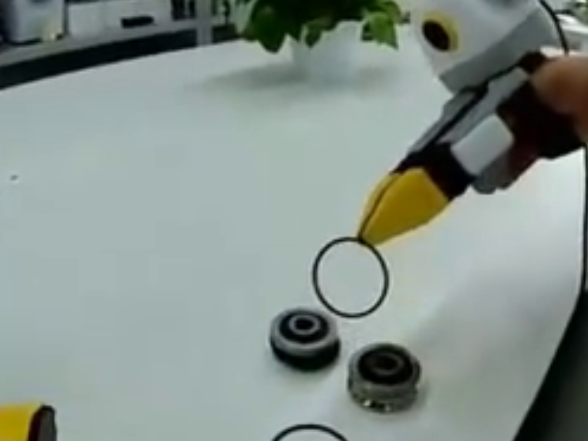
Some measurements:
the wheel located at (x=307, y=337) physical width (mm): 41
